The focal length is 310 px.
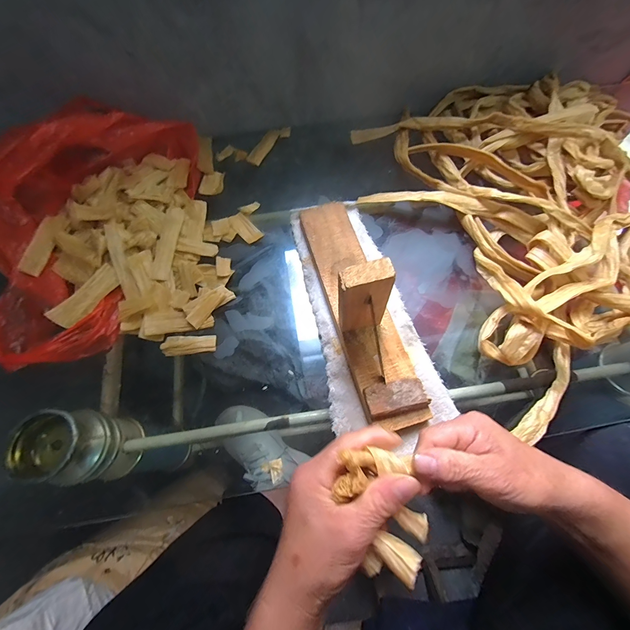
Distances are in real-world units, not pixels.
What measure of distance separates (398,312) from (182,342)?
24.7cm

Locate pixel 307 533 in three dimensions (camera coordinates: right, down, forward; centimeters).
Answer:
(-0.5, 14.6, 20.7)

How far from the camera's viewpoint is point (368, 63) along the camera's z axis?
1.371 feet

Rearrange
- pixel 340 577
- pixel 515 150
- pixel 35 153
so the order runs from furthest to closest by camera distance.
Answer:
pixel 515 150
pixel 35 153
pixel 340 577

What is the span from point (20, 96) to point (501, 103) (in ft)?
2.25

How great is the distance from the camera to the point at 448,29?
416 millimetres

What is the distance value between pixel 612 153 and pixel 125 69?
2.054ft

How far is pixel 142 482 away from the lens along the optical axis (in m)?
0.57

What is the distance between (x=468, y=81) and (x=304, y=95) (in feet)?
0.85

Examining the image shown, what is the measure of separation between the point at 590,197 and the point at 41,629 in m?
0.71

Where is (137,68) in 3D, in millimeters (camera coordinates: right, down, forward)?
(-226, -314, 395)

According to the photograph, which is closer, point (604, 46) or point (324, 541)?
point (324, 541)

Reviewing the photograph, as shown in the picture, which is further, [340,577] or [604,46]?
[604,46]

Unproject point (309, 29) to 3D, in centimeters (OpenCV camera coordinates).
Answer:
(-0.7, -35.3, 38.3)

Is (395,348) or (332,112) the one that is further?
(332,112)

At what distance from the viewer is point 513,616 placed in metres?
0.31

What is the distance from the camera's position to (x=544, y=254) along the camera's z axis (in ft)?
1.15

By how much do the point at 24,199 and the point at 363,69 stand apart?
1.534 ft

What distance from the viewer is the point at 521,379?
0.43m

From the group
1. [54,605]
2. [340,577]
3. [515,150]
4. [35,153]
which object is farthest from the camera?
[515,150]

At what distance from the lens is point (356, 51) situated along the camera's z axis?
1.324ft

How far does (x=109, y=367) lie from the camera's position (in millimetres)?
433

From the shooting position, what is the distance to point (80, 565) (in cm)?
37.5
